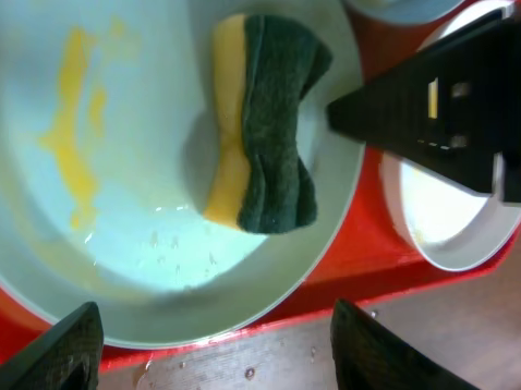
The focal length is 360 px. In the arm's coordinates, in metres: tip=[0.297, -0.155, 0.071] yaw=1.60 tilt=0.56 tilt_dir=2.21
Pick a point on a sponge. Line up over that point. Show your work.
Sponge: pixel (273, 59)
Where the gripper would land: (138, 245)
Gap right in the picture ~ 0.052 m
Gap up in the picture ~ 0.084 m
Picture right, in the arm's axes = (cos(yaw), sin(yaw)) = (cos(1.60), sin(1.60)) = (-0.029, 1.000)
Picture up, in the arm's axes = (-sin(yaw), cos(yaw)) = (-1.000, -0.029)
Move = gap right * picture right + gap up * picture up = 0.052 * (-0.029, 1.000) + 0.084 * (-1.000, -0.029) = (-0.086, 0.050) m
Goal = tip + move = (0.297, -0.155) + (-0.086, 0.050) = (0.211, -0.105) m
Distance to move = sqrt((-0.086)**2 + 0.050**2) = 0.099 m
Lined up already (within 0.02 m)? 0.099 >= 0.02, so no
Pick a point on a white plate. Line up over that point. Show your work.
White plate: pixel (73, 167)
Where the gripper would land: (138, 245)
Gap right in the picture ~ -0.027 m
Gap up in the picture ~ 0.037 m
Picture right, in the arm's axes = (cos(yaw), sin(yaw)) = (cos(1.60), sin(1.60)) = (-0.029, 1.000)
Picture up, in the arm's axes = (-sin(yaw), cos(yaw)) = (-1.000, -0.029)
Move = gap right * picture right + gap up * picture up = -0.027 * (-0.029, 1.000) + 0.037 * (-1.000, -0.029) = (-0.036, -0.028) m
Goal = tip + move = (0.297, -0.155) + (-0.036, -0.028) = (0.261, -0.183) m
Distance to move = sqrt((-0.036)**2 + (-0.028)**2) = 0.046 m
Lined up already (within 0.02 m)? 0.046 >= 0.02, so no
